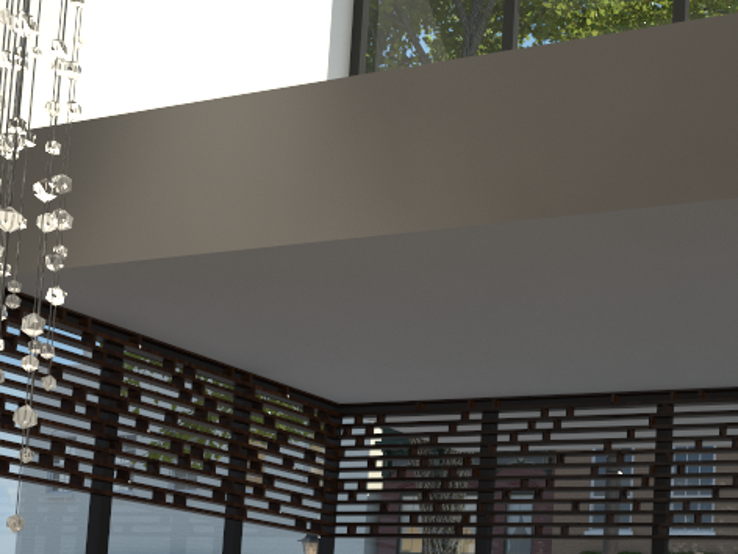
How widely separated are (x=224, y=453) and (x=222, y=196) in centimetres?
180

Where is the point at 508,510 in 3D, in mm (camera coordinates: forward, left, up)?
(6022, -627, -1050)

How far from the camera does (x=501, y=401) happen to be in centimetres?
626

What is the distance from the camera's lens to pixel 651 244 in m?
3.88

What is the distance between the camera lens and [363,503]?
6441 mm

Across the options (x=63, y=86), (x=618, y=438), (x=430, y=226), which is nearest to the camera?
(x=430, y=226)

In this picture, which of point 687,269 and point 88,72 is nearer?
point 687,269

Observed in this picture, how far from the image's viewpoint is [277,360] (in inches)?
228

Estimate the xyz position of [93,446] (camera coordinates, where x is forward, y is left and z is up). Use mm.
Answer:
(5203, 1035, -647)

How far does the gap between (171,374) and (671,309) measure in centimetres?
216

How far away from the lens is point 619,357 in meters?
5.27

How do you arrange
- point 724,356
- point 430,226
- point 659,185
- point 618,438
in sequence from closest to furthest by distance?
point 659,185, point 430,226, point 724,356, point 618,438

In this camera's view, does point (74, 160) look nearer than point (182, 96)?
Yes

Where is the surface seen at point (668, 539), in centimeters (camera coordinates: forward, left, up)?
(559, -127, -110)

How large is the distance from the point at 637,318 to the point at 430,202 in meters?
1.10

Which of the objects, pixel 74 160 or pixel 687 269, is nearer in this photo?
pixel 687 269

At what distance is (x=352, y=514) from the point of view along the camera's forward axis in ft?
21.2

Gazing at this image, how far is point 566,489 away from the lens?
5.90m

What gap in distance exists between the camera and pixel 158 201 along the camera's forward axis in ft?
14.8

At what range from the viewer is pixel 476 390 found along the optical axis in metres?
6.10

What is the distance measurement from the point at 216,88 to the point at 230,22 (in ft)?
1.10

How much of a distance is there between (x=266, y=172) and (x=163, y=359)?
5.13 feet

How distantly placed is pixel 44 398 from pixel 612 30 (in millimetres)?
3129
